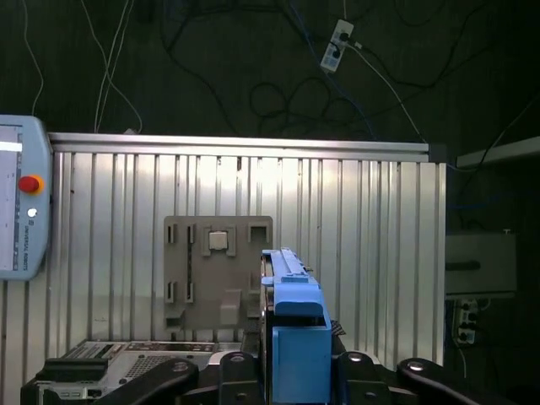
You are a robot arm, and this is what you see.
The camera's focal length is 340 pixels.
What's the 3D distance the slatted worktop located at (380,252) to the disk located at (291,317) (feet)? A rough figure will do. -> 2 ft.
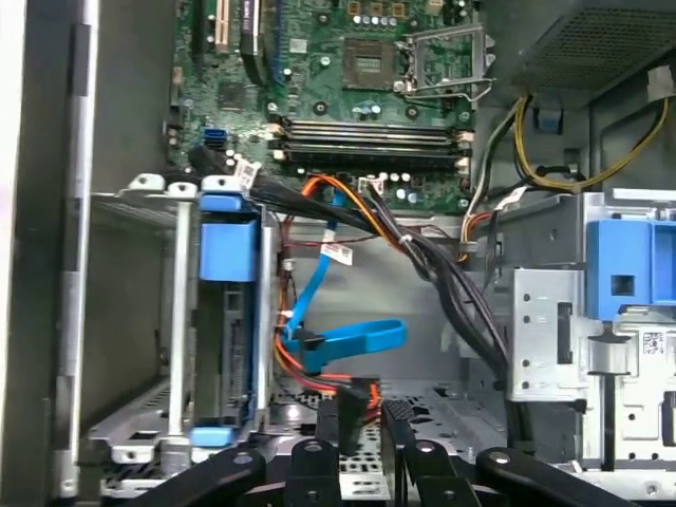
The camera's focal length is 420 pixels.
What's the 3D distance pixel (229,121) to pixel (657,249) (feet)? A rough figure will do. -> 1 ft.
